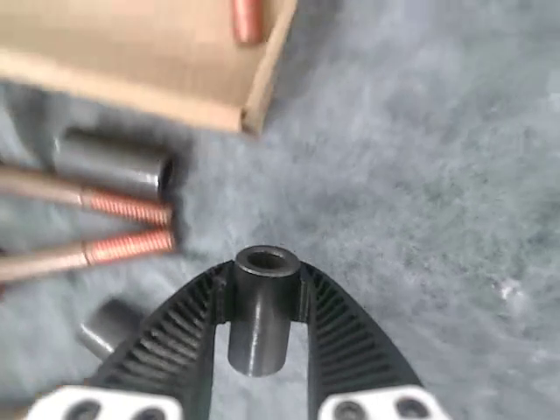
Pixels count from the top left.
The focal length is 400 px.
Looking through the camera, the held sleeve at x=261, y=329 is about 113 mm away.
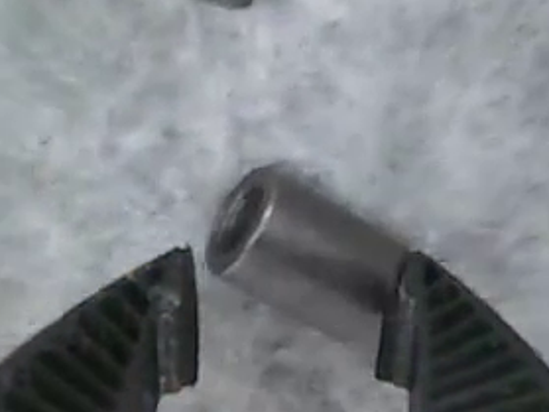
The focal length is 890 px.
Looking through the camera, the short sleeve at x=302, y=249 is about 129 mm away.
